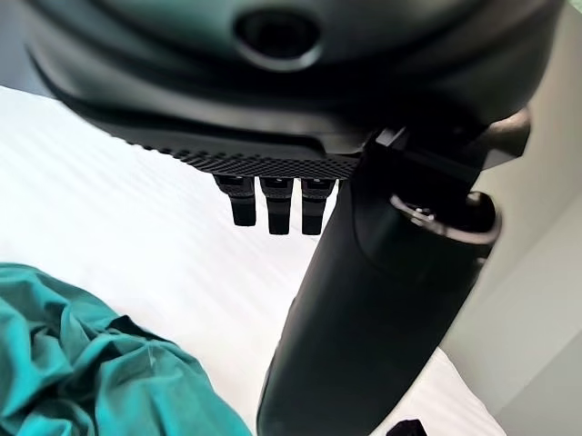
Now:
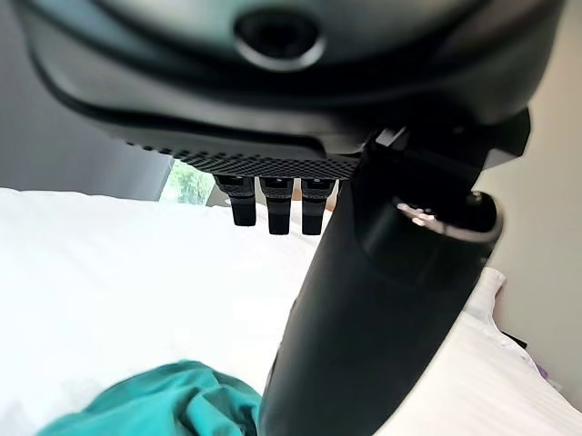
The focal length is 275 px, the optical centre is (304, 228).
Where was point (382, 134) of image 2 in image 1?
on the gripper
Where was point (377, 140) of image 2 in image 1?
on the gripper
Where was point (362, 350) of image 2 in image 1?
on the gripper
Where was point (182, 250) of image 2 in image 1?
[47, 163]
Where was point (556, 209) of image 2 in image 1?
hidden
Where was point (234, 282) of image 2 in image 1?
[112, 207]
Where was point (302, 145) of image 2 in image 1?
on the gripper
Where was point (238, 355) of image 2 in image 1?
[93, 279]
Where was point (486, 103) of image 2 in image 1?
on the gripper
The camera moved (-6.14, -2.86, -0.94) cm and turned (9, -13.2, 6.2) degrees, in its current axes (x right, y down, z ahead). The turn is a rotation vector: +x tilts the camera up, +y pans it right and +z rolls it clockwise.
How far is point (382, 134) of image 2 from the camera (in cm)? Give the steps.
In image 1: it moves with the camera, so can't triangulate
Depth by eye ~ 6.0 cm
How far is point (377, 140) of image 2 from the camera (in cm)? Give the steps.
In image 1: it moves with the camera, so can't triangulate
Depth by eye ~ 6.3 cm
